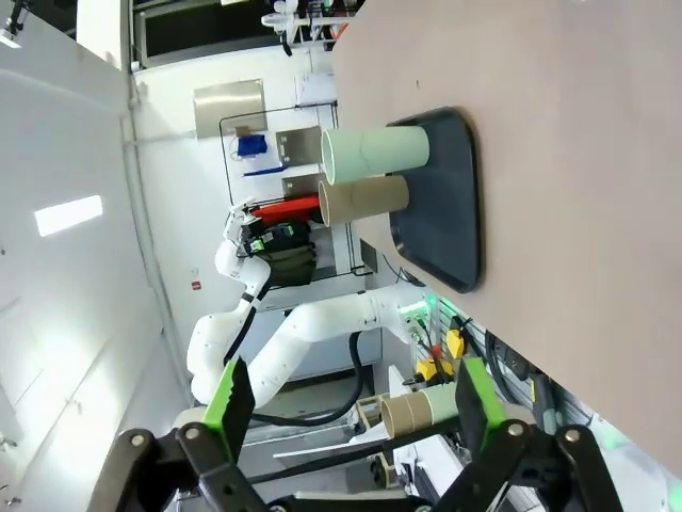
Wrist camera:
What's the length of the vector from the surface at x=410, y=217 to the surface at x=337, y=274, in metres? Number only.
3.90
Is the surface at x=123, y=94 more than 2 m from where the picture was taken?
yes
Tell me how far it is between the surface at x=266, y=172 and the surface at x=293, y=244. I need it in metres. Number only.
0.86
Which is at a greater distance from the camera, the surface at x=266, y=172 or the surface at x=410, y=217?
surface at x=266, y=172
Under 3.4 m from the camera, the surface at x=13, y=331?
yes
